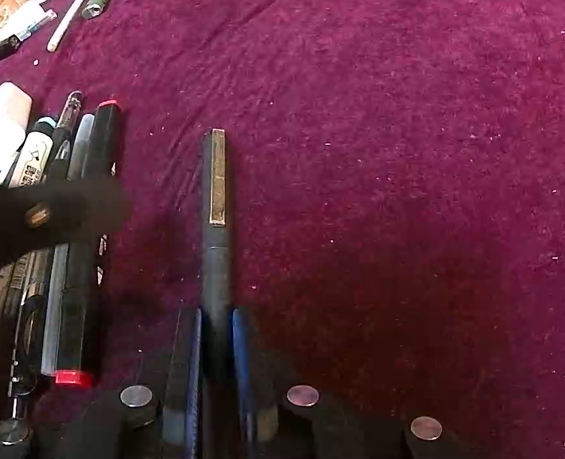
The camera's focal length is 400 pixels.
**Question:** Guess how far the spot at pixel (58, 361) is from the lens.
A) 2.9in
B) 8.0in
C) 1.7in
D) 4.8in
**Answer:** D)

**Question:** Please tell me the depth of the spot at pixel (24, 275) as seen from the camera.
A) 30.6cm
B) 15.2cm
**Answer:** B)

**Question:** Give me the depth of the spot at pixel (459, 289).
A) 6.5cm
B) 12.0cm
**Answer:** B)

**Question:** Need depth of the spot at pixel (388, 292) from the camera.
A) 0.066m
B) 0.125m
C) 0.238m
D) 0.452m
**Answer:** B)

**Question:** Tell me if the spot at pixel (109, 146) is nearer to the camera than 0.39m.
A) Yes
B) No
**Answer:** A)

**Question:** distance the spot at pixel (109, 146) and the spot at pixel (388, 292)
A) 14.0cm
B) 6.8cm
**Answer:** A)

